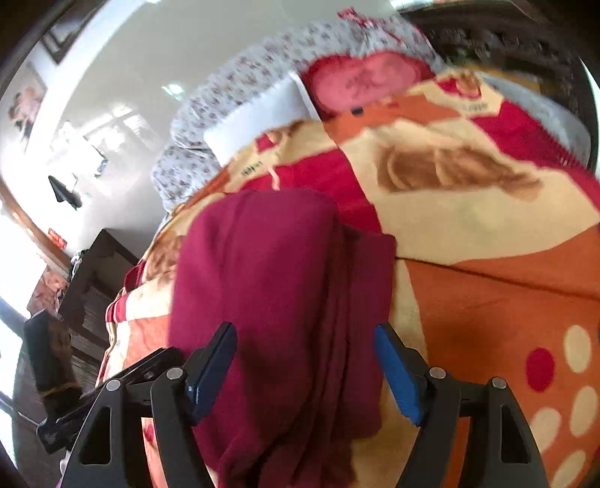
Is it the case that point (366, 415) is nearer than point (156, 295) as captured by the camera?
Yes

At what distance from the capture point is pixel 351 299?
15.4 cm

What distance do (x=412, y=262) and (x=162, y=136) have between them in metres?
1.320

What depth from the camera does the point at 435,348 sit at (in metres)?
0.136

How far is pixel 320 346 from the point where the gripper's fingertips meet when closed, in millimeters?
17

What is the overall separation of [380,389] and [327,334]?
0.052 m

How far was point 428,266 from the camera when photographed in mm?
165

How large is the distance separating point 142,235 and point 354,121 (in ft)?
5.531

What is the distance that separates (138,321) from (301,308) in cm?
39.4

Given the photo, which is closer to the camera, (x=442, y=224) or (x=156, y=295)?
(x=442, y=224)

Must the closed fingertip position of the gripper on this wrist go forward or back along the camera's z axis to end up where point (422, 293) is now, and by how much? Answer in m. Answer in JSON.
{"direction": "forward", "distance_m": 0.029}

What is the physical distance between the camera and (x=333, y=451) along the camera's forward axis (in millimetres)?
122

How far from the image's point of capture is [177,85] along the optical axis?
0.740 m

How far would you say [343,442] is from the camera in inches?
4.86

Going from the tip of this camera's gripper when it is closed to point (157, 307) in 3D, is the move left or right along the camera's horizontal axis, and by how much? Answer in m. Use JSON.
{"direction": "left", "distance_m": 0.236}

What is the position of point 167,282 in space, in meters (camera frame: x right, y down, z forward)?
(-0.222, 0.031, 0.335)

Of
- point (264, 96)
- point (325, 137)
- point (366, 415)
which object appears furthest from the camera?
point (264, 96)

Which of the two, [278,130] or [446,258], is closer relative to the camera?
[446,258]

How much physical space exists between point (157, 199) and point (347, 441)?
1.556 metres

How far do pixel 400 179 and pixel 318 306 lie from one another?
0.646 feet

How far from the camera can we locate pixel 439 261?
0.157 metres

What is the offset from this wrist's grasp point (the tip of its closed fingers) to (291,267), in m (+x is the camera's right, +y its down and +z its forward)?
(-0.007, -0.034, 0.012)

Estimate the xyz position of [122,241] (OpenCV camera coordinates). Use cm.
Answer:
(-144.0, -18.0, 144.8)

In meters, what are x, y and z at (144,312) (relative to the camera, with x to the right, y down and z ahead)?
(-0.286, 0.088, 0.343)

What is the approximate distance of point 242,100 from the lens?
65.8 centimetres

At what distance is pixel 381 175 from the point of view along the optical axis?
258 mm

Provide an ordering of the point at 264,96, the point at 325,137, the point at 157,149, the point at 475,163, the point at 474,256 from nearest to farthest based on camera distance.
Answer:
1. the point at 474,256
2. the point at 475,163
3. the point at 325,137
4. the point at 264,96
5. the point at 157,149
